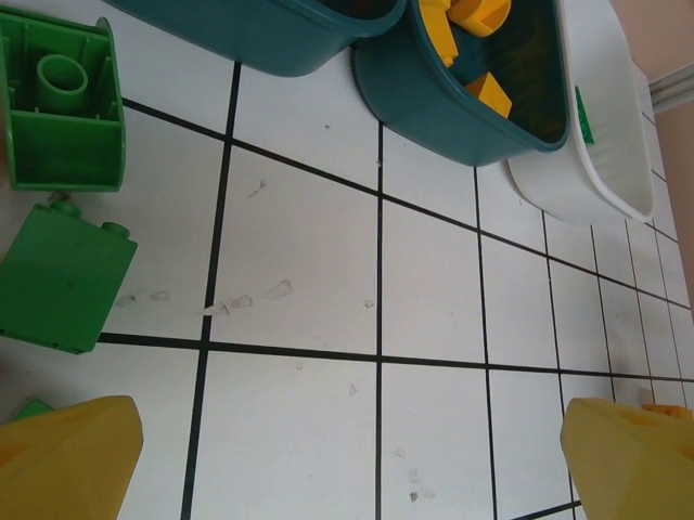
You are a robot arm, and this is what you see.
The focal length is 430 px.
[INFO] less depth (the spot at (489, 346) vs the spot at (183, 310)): The spot at (183, 310).
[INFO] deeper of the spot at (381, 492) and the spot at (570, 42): The spot at (570, 42).
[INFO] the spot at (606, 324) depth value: 0.428 metres.
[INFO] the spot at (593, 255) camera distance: 0.443 metres.
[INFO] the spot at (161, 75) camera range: 0.196 metres.
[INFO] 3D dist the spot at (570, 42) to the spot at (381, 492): 0.485 metres.
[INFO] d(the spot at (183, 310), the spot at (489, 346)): 0.215 metres.
